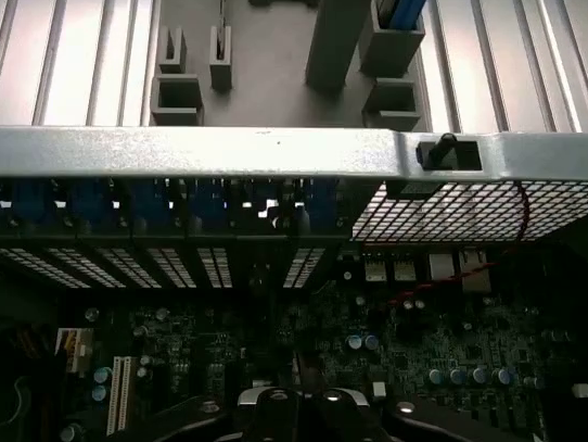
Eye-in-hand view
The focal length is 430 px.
distance between the spot at (295, 291) and the spot at (411, 36) (inches): 8.0
lens-to-spot at (291, 141) distance (inches): 5.0
front-most of the spot at (178, 47), the spot at (207, 129): spot at (207, 129)
the spot at (586, 17)/the spot at (550, 156) farther from lens: spot at (586, 17)
